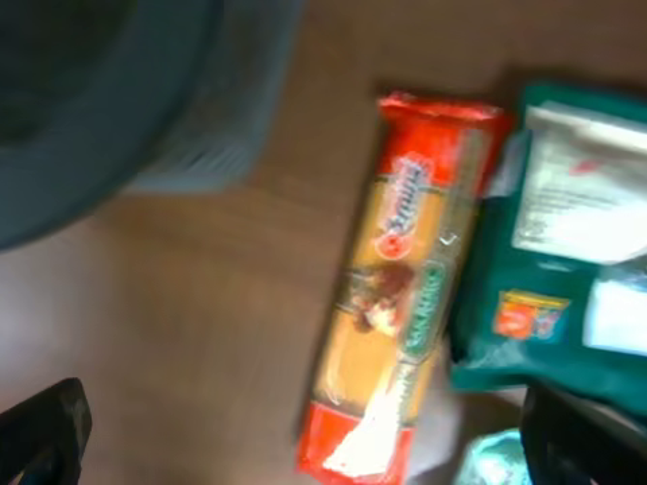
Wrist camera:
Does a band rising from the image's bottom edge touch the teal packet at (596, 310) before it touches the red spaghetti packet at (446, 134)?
Yes

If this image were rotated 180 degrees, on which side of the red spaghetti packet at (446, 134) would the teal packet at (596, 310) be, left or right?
Left

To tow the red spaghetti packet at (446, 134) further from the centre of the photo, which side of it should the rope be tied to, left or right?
Right

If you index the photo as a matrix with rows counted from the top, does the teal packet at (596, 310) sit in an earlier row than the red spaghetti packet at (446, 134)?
No

